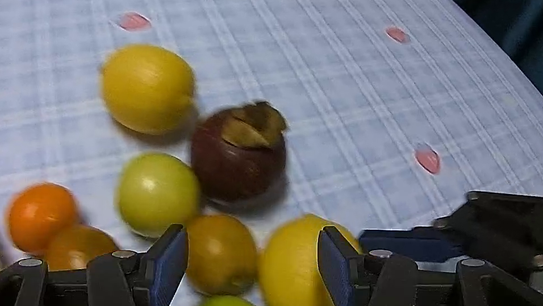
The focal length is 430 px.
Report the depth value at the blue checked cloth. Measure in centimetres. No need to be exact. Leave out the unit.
32
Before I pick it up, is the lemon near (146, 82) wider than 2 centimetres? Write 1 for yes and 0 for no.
1
